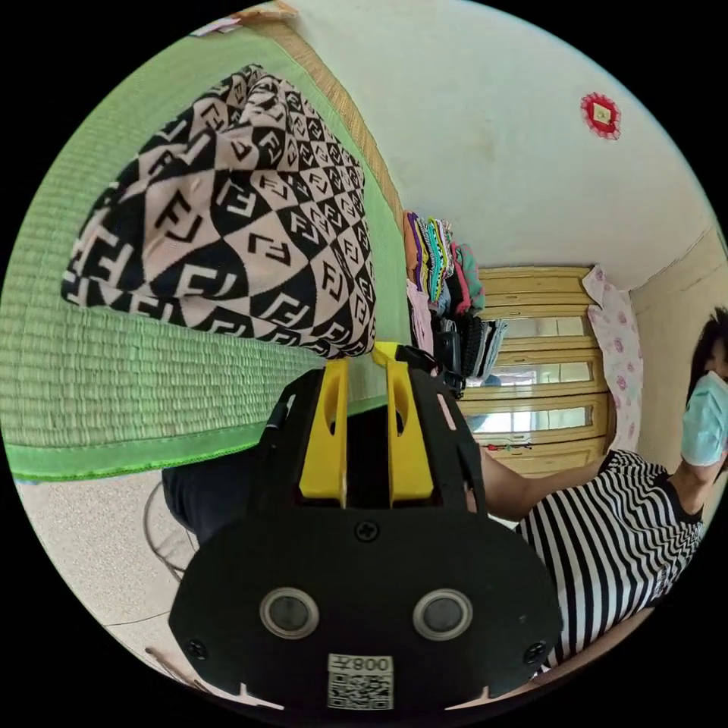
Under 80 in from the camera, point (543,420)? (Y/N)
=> Y
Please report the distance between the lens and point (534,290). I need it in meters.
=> 1.222 m
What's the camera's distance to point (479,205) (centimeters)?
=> 80.6 cm
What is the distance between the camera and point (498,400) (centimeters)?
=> 135.0 cm
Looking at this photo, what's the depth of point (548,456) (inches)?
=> 45.9 in
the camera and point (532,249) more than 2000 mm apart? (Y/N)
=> N
